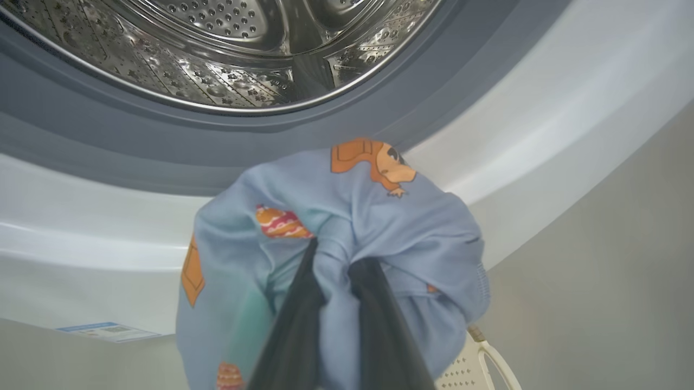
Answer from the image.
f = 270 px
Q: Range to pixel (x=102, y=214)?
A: Approximately 14.2 cm.
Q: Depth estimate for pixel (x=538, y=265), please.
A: 44.6 cm from the camera.
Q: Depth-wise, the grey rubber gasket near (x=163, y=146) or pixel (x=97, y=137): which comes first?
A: Closer: pixel (x=97, y=137)
